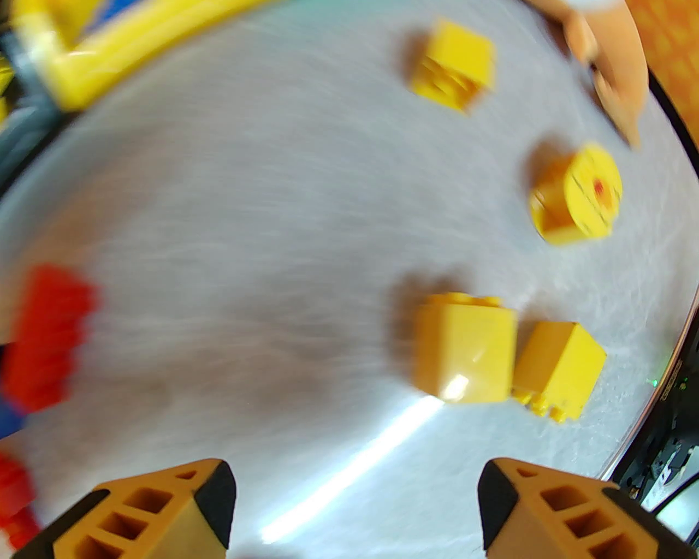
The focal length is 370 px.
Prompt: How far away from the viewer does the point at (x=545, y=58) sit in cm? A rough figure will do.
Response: About 19 cm.

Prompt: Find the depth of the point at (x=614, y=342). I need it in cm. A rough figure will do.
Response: About 19 cm.

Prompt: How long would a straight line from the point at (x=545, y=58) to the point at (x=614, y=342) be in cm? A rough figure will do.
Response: About 20 cm.

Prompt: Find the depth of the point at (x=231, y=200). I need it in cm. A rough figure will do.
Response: About 15 cm.

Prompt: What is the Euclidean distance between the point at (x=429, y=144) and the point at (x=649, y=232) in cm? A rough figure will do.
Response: About 20 cm.

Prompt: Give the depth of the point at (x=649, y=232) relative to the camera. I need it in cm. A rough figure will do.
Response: About 20 cm.

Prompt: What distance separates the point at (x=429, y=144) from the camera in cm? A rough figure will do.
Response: About 17 cm.

